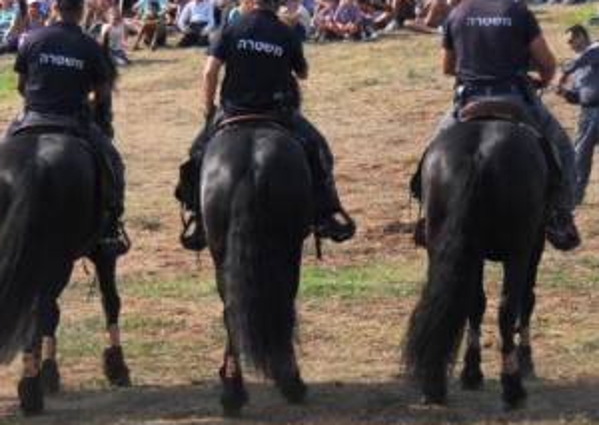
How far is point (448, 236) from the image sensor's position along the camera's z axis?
14484 millimetres

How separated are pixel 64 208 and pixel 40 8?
1764cm

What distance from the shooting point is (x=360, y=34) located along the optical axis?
33.8 metres

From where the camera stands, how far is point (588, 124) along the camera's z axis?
2425 centimetres

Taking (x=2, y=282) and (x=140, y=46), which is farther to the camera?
(x=140, y=46)

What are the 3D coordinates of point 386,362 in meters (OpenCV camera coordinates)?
(0.60, 1.03, 16.86)

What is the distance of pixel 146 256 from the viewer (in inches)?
874

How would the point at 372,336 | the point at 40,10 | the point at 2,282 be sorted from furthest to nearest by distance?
the point at 40,10
the point at 372,336
the point at 2,282

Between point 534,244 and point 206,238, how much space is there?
6.67ft

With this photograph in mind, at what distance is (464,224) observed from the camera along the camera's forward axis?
47.4 ft

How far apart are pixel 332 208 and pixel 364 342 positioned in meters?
2.47

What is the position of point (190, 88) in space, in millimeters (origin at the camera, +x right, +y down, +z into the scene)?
(-1399, -1592, 31540)

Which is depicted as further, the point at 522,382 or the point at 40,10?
the point at 40,10

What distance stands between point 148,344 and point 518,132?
426 centimetres

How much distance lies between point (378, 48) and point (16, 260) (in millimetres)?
18489

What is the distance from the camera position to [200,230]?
15.6 meters

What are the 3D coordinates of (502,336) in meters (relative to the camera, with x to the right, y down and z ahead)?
(1.22, 0.74, 14.77)

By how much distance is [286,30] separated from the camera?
1540 cm

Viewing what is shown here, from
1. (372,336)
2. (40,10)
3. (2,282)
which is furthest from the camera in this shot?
(40,10)

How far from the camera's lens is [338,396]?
617 inches

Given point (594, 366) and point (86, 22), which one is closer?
point (594, 366)

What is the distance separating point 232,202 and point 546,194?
6.37 feet

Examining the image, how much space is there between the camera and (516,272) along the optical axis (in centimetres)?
1491
